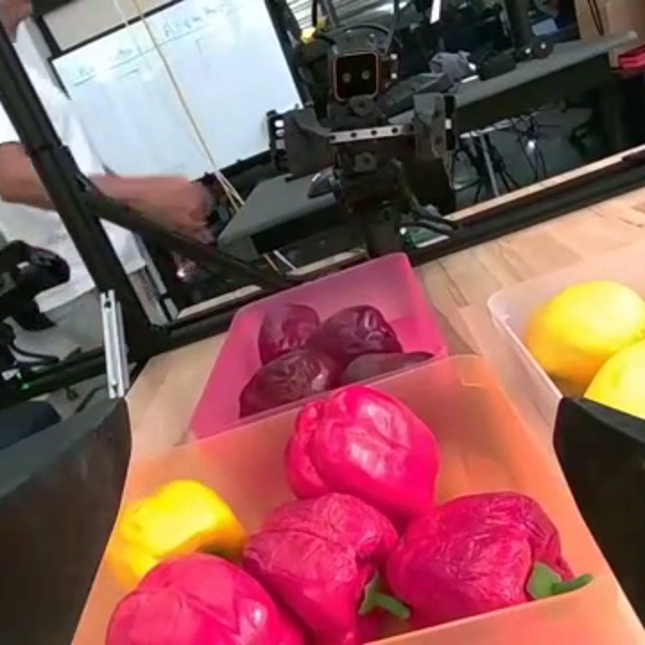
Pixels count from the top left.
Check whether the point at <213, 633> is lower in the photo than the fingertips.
Yes.
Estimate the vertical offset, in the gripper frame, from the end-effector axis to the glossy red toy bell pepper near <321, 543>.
Down: 131 millimetres.
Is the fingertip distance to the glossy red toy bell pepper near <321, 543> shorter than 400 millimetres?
Yes.
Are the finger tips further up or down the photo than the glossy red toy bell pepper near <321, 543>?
Up.
